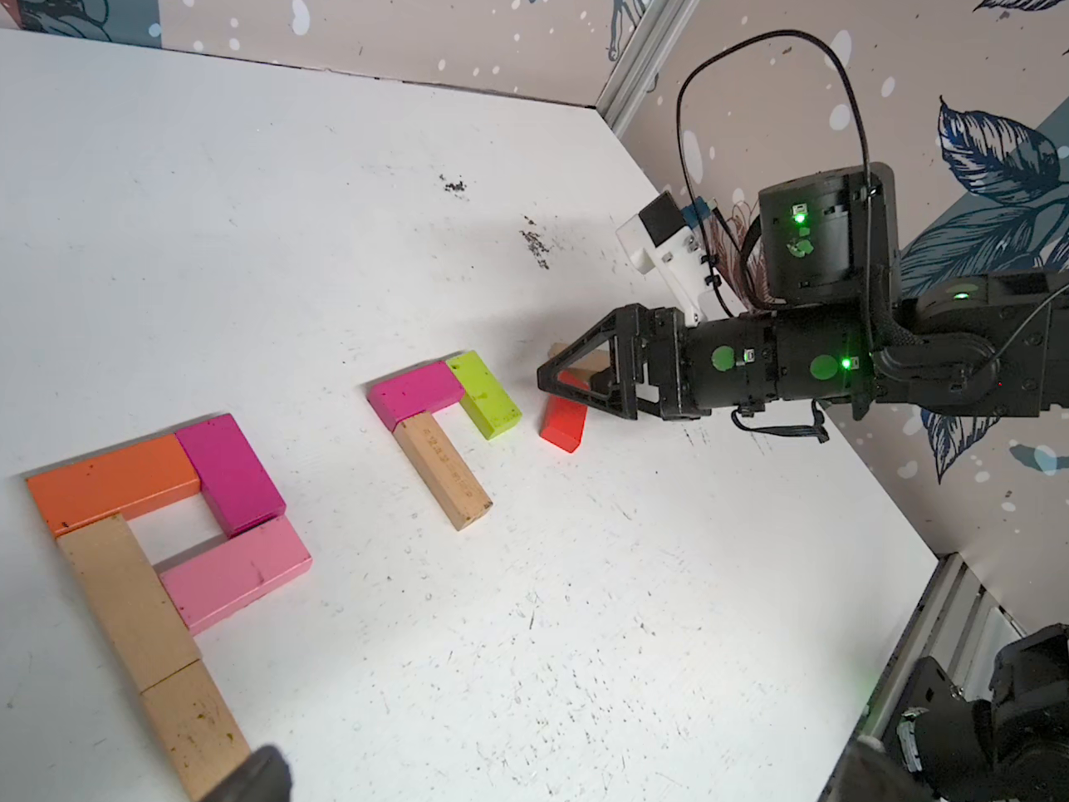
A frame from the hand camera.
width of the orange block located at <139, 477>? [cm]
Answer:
3.0 cm
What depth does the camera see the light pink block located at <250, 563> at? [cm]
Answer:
27.5 cm
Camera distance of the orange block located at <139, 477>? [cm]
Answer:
27.0 cm
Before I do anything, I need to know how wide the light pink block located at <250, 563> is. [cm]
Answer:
3.0 cm
